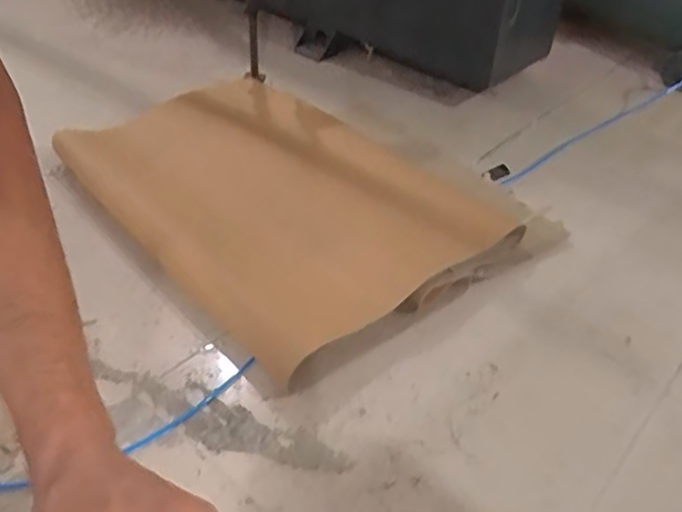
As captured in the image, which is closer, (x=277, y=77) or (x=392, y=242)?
(x=392, y=242)

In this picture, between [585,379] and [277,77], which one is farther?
[277,77]

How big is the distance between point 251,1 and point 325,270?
993 millimetres

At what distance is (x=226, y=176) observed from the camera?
187.2 cm

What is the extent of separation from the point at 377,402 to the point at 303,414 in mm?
158

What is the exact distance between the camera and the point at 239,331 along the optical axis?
5.053ft

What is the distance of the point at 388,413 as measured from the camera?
55.65 inches

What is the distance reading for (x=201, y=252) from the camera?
5.483ft

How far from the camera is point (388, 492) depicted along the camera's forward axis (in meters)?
1.253

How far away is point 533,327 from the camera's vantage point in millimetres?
1606

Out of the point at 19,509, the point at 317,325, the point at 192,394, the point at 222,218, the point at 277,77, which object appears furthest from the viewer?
the point at 277,77

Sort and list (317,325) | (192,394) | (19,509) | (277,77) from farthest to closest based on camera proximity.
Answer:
1. (277,77)
2. (317,325)
3. (192,394)
4. (19,509)

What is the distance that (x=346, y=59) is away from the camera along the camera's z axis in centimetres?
246.9

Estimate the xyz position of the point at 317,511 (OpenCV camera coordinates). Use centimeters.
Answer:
(-4.2, 45.9, 121.6)

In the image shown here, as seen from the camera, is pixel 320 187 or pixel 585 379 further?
pixel 320 187

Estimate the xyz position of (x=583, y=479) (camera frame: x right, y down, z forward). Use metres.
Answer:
(0.474, 0.437, 1.323)

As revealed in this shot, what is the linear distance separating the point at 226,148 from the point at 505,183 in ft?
2.689

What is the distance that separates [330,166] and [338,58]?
70.6cm

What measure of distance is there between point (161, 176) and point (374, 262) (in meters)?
0.634

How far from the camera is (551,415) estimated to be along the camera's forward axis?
1436 mm

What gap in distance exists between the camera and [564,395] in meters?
1.478

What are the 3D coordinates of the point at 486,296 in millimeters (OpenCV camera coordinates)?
(359, 100, 1667)

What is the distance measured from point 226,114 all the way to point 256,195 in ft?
1.256
